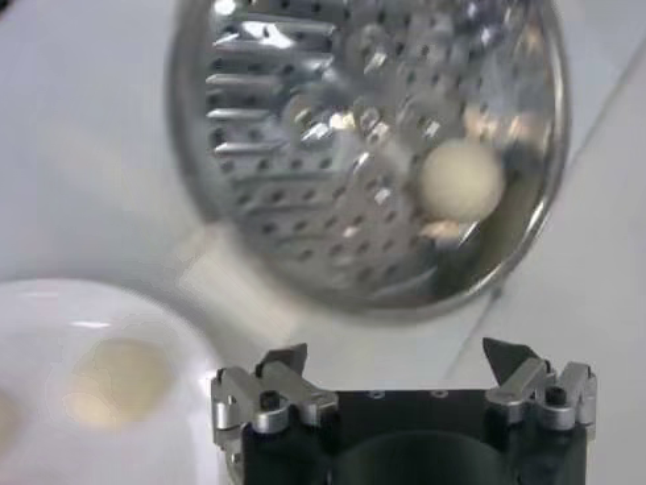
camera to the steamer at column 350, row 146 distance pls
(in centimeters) That's 34.3 centimeters.
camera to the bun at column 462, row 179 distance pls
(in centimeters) That's 36.4 centimeters.
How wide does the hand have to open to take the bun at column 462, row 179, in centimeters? 6.9 centimeters
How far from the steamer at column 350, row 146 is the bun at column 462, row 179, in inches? It's about 3.8 inches.
